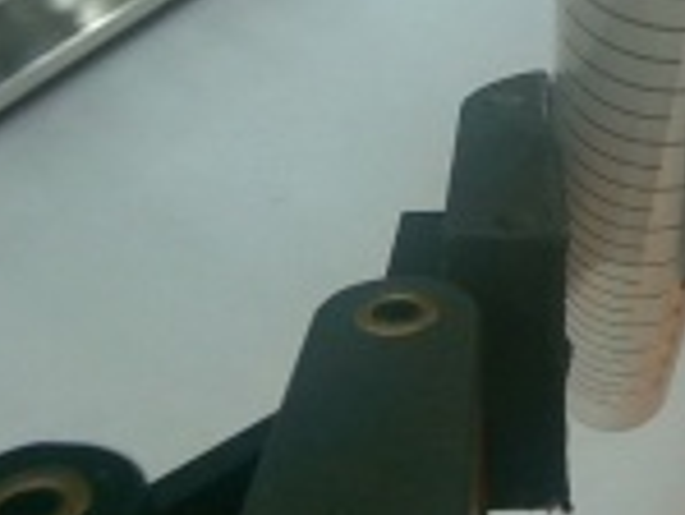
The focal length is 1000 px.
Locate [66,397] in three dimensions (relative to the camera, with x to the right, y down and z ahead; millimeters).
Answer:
(-62, 32, 258)

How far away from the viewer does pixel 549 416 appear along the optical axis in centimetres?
7.8

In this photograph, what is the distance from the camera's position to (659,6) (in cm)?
6.4

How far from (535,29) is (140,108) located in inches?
4.78

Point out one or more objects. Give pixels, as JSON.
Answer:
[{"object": "graduated clear tube", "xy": [678, 34]}]

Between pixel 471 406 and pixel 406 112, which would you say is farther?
pixel 406 112

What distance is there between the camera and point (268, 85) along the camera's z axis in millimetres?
311

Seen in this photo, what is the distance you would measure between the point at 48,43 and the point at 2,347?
0.10m

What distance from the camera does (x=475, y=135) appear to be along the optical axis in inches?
3.50

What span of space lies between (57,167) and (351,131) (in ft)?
0.28

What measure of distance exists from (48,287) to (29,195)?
1.42 inches

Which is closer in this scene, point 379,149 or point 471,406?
point 471,406

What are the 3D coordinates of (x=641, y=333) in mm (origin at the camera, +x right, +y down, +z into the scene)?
(30, 8, 99)

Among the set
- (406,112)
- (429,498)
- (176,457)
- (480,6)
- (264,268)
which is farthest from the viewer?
(480,6)

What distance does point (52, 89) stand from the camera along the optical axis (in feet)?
1.09

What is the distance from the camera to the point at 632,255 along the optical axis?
0.09m

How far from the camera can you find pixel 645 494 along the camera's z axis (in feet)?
0.66

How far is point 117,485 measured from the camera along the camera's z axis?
64mm
